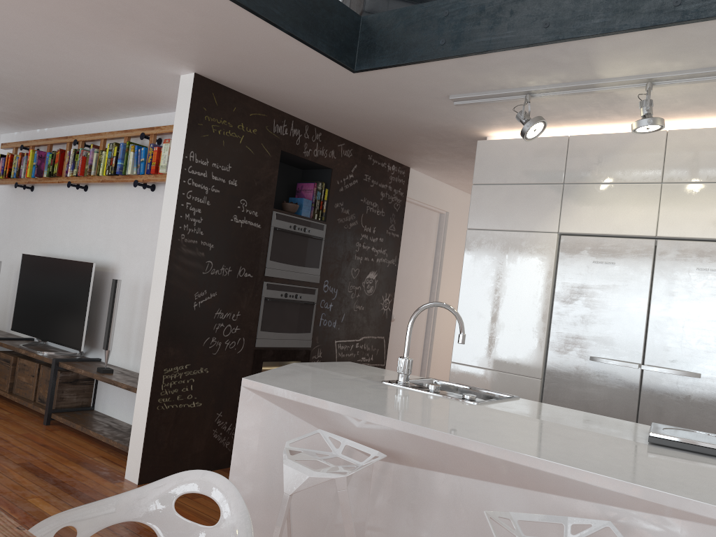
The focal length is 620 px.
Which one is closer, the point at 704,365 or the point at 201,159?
the point at 704,365

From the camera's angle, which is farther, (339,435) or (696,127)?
(696,127)

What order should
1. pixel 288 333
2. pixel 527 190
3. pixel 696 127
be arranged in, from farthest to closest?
pixel 288 333, pixel 527 190, pixel 696 127

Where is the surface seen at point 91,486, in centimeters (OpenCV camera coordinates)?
(-154, 125, 357)

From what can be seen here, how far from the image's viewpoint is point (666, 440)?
212 cm

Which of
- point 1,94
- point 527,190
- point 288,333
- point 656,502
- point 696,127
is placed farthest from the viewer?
point 1,94

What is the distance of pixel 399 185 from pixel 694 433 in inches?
147

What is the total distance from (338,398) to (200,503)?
5.21ft

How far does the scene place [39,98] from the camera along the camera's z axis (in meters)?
4.91

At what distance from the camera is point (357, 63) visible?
11.1ft

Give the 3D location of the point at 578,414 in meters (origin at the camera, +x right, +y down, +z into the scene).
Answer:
(0.93, 0.62, 2.61)

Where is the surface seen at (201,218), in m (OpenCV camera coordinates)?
(-0.99, -0.31, 3.90)

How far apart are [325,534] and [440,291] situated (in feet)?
13.6

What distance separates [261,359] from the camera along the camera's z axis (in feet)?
14.4

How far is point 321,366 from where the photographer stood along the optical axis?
3.17 m

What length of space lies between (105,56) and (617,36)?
2822mm

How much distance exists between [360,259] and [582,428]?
313 cm

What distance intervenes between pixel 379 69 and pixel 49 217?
3.94 meters

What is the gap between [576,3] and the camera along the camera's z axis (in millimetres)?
2675

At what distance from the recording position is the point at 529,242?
3968 millimetres

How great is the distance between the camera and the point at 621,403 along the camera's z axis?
3546mm

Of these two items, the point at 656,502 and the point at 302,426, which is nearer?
the point at 656,502

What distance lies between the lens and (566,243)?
3837mm
